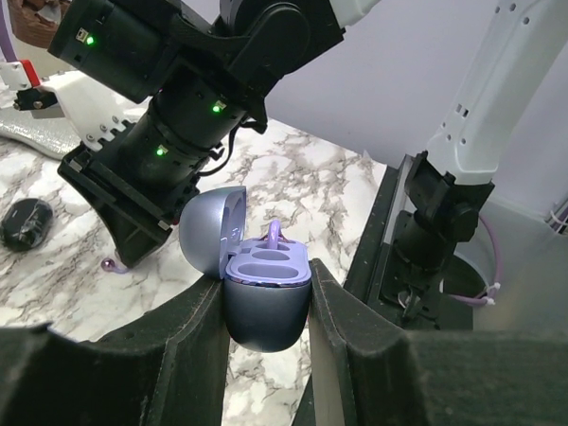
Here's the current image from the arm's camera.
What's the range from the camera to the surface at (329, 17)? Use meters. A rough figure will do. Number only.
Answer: 0.23
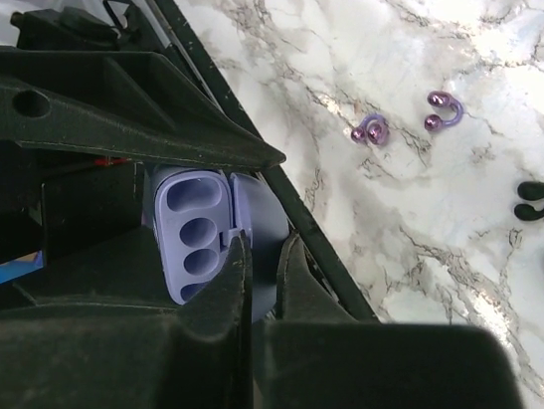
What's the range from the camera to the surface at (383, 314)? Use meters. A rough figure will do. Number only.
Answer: 0.32
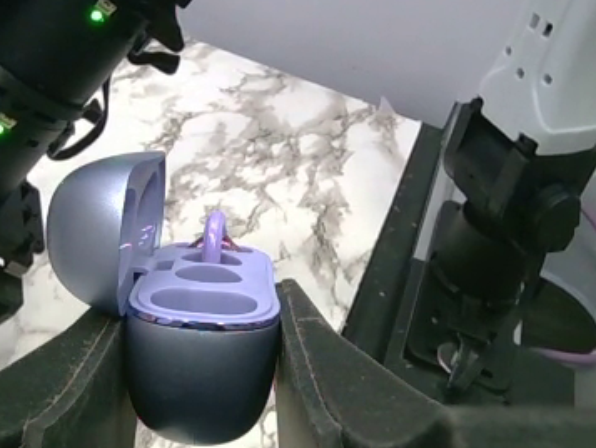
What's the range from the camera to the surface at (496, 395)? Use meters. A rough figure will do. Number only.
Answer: 0.43
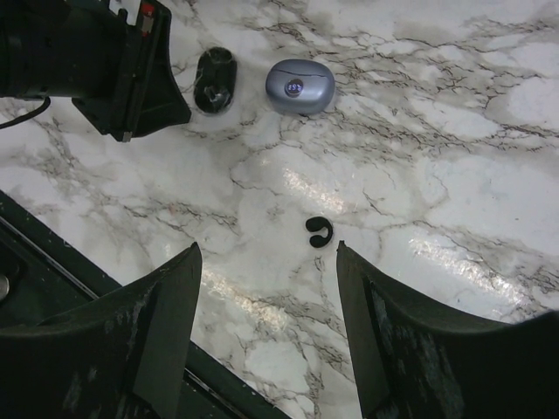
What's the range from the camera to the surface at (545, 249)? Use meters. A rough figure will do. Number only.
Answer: 0.26
